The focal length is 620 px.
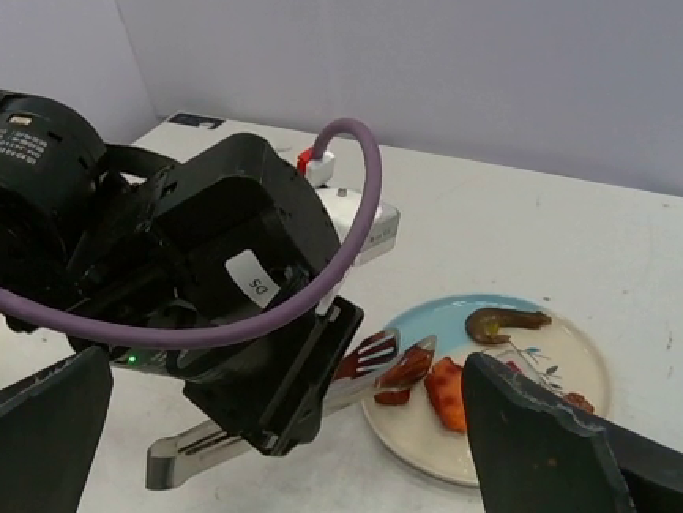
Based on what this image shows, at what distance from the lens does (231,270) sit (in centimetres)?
24.0

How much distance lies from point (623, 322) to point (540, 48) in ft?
1.065

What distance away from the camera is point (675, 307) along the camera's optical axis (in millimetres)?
582

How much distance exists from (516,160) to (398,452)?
1.530 ft

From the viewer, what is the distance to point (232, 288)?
244 mm

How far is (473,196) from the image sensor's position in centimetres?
76.2

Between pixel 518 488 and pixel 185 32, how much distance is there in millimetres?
980

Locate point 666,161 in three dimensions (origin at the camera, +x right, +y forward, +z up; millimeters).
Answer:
(361, 710, 104)

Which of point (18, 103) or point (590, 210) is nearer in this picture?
point (18, 103)

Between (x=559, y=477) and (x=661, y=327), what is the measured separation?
53.4 cm

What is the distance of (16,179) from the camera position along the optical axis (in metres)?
0.210

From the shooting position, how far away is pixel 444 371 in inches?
20.41

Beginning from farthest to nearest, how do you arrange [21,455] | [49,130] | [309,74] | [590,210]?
[309,74], [590,210], [49,130], [21,455]

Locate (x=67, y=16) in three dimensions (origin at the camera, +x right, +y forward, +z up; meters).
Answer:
(-0.411, 0.923, 0.359)

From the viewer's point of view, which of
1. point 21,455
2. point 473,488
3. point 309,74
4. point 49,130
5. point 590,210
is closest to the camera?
point 21,455

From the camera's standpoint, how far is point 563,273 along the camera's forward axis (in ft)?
2.086

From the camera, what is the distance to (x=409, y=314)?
60.2cm

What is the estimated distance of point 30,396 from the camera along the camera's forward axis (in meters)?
0.106

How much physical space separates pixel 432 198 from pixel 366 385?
1.073ft

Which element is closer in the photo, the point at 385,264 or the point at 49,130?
the point at 49,130

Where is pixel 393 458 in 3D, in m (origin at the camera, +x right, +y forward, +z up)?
(0.042, 0.491, -0.163)

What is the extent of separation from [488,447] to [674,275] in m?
0.566

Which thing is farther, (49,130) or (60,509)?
(49,130)
